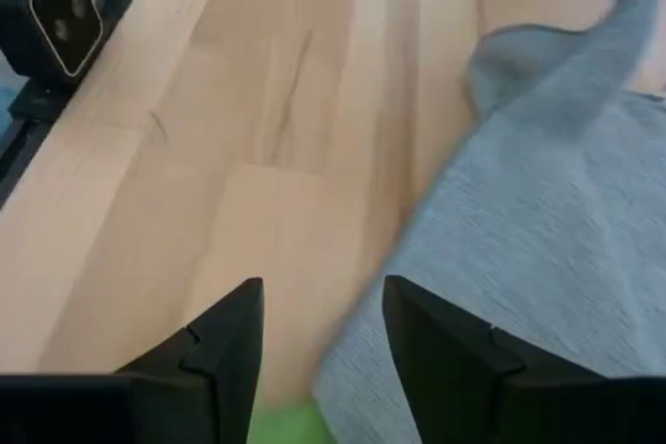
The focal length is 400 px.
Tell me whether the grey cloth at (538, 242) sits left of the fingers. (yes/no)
no
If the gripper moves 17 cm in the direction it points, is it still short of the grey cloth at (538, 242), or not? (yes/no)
no
